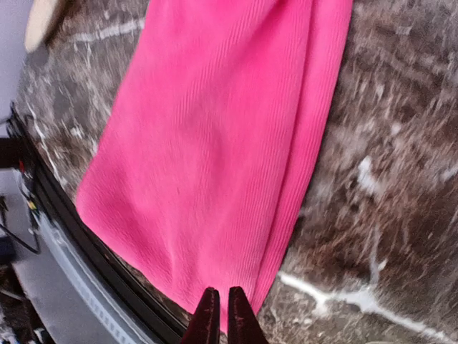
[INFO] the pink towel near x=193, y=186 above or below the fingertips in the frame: above
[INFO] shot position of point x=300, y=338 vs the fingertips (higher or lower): lower
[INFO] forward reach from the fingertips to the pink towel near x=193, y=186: 68 millimetres
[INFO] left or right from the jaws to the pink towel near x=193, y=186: left
